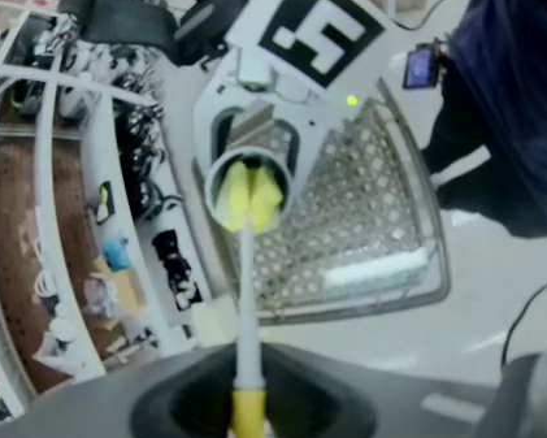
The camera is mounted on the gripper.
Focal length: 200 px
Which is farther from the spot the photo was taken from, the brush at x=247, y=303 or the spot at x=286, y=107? The spot at x=286, y=107
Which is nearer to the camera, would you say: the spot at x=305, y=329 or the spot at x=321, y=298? The spot at x=321, y=298
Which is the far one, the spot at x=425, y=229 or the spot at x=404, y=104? The spot at x=404, y=104
